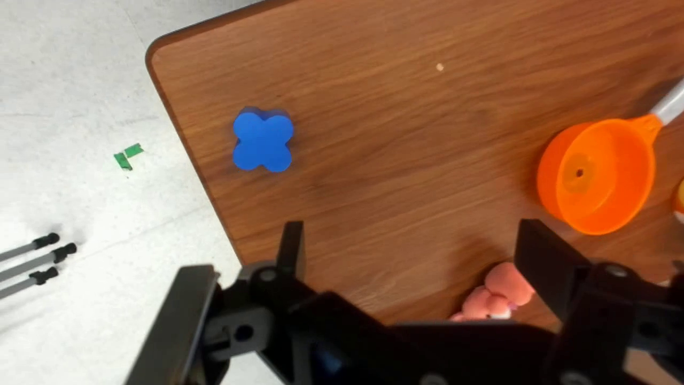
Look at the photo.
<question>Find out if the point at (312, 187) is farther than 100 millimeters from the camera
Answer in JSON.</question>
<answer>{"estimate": true}</answer>
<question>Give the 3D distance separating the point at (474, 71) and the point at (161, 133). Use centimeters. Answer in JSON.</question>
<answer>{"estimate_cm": 83}</answer>
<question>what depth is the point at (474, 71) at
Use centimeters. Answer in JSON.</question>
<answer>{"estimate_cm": 29}</answer>
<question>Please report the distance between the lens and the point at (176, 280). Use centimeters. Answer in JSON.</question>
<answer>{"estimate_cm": 11}</answer>
